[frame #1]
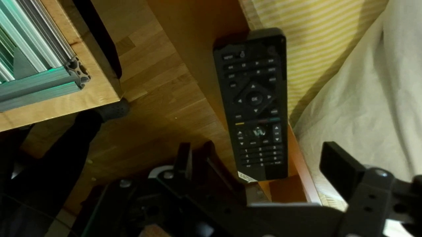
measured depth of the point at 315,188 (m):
0.355
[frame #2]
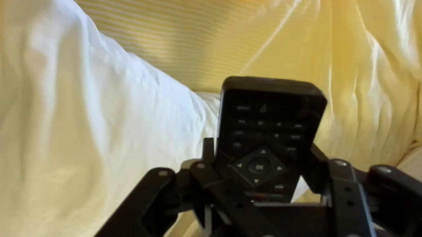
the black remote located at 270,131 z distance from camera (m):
0.133
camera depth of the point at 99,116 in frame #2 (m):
0.250
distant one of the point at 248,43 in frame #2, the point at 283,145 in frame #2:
point at 248,43 in frame #2
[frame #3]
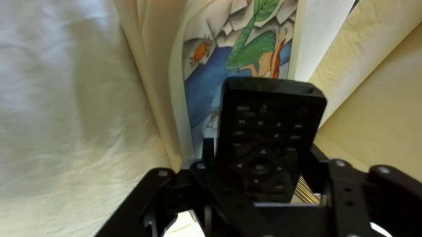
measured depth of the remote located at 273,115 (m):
0.130
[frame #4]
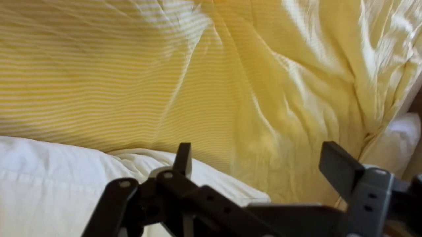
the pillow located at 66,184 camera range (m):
0.297
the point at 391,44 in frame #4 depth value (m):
0.845
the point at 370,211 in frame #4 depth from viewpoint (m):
0.083
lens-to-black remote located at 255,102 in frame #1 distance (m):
0.210
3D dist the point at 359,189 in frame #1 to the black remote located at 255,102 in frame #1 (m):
0.124
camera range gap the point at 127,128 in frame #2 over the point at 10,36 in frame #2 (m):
0.060
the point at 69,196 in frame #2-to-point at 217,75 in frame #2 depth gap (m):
0.183
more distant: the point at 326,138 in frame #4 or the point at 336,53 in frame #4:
point at 326,138 in frame #4
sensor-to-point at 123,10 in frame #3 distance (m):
0.119
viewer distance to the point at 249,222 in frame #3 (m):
0.076
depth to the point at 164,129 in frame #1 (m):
1.533
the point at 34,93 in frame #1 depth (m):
0.350
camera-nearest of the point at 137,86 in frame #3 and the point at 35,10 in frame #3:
point at 35,10 in frame #3
